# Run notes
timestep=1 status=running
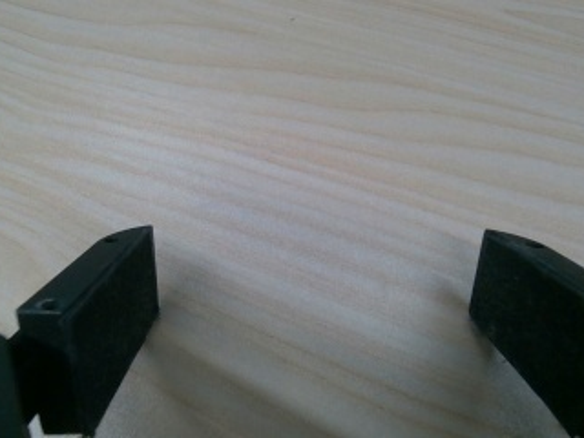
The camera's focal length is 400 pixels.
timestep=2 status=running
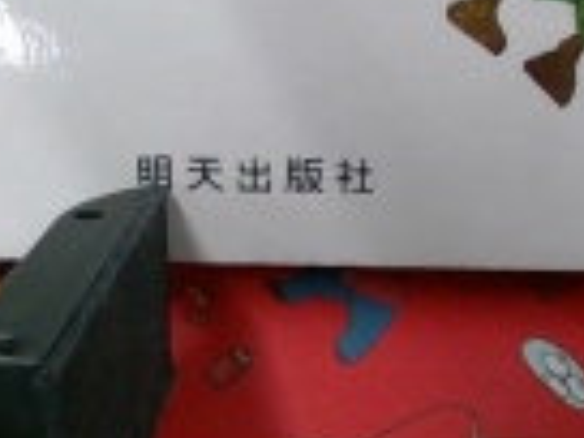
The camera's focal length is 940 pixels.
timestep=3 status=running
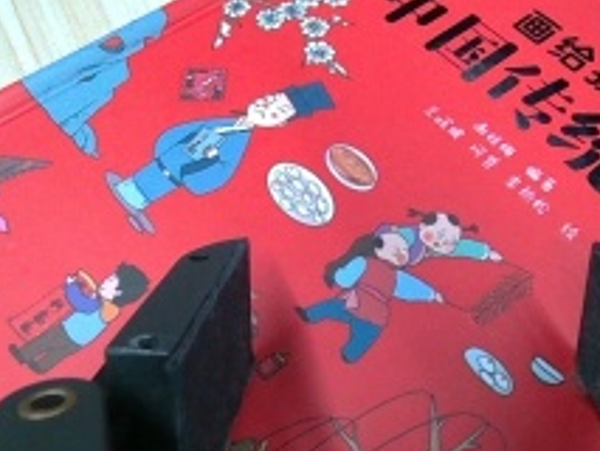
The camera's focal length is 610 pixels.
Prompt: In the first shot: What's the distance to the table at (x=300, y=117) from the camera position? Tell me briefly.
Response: Approximately 5.2 inches.

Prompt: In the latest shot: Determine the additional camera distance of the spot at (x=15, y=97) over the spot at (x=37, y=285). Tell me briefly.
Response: By about 1.0 inches.

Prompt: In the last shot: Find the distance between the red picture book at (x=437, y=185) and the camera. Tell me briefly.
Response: Maybe 4.9 inches.

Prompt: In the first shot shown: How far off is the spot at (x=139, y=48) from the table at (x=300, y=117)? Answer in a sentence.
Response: It's about 2.7 inches.

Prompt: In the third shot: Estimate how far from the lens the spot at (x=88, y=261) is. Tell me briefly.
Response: Roughly 4.8 inches.

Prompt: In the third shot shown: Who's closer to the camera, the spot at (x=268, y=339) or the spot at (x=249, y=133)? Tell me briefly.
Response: Closer: the spot at (x=268, y=339)

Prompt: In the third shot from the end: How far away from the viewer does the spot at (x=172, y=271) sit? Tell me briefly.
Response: Somewhere near 4.1 inches.

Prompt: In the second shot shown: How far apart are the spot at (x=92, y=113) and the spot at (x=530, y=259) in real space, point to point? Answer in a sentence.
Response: My estimate is 1.8 inches.

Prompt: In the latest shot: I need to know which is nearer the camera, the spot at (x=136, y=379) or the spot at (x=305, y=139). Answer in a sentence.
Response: The spot at (x=136, y=379) is nearer.

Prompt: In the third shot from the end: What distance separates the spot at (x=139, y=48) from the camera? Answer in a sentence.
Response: I'd estimate 5.8 inches.

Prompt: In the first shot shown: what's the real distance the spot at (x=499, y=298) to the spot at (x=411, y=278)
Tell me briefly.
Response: About 1.1 inches, straight-line.

